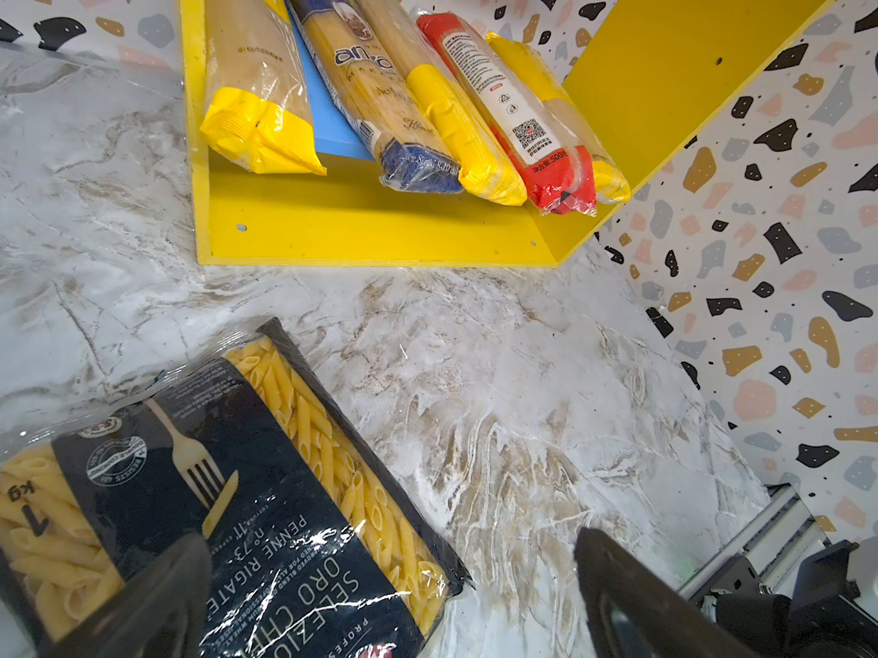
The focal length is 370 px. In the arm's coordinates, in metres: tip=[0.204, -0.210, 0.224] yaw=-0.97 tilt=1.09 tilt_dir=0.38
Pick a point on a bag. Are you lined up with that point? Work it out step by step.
Bag: pixel (231, 455)
Going straight down, the gripper lands at: (285, 589)
Offset right in the picture ~ -0.045 m
Offset up in the picture ~ 0.069 m
Picture right, in the arm's axes = (cos(yaw), sin(yaw)) = (cos(-0.97), sin(-0.97)) = (0.565, -0.825)
Picture up, in the arm's axes = (-sin(yaw), cos(yaw)) = (0.825, 0.565)
Move = offset right * picture right + offset up * picture up = -0.045 * (0.565, -0.825) + 0.069 * (0.825, 0.565) = (0.032, 0.076) m
New position = tip + move = (0.204, -0.210) + (0.032, 0.076) = (0.236, -0.134) m
Length of the move = sqrt(0.032**2 + 0.076**2) = 0.082 m
Lined up (within 0.02 m)? 0.082 >= 0.02, so no
